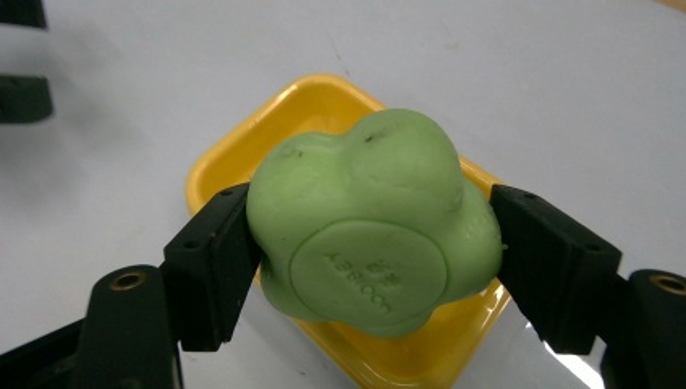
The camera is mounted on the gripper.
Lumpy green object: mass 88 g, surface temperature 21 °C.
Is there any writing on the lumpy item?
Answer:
Yes, there is.
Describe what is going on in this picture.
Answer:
A black gripper has its two fingers on either side of a lumpy green object with rounded bulges and a flat round face with raised or stamped lettering. Below it is a shiny yellow dish with rounded corners, on a pale grey surface.
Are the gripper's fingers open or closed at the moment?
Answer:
They are partly open, closed around the green object.
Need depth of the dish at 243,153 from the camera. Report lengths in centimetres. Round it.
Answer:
16 cm
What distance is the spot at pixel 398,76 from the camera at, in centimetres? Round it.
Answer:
21 cm
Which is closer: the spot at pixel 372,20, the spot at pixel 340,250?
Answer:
The spot at pixel 340,250
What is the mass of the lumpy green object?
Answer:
Its mass is 88 g.
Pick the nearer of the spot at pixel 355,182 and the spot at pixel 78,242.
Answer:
The spot at pixel 355,182
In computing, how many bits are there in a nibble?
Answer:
Four bits
